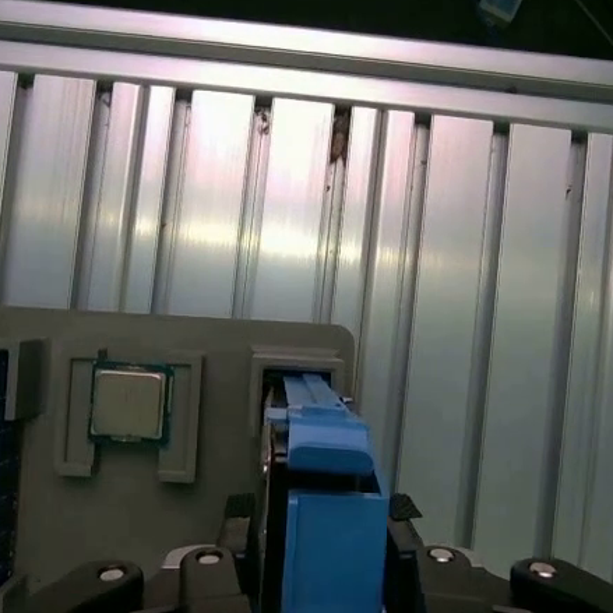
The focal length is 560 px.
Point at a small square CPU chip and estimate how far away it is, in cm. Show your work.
Position in the image: (129, 404)
Edges: (127, 441), (132, 365)
Size in the image = √((132 − 127)² + (441 − 365)²) = 76 px
Actual size ≈ 3.4 cm
Distance = focal length × actual size / size in the image = 560 × 3.4 / 76 = 25.1 cm
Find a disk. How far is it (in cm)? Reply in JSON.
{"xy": [328, 517], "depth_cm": 11.3}
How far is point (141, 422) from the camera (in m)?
0.251
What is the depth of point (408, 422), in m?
0.272
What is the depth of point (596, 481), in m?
0.273
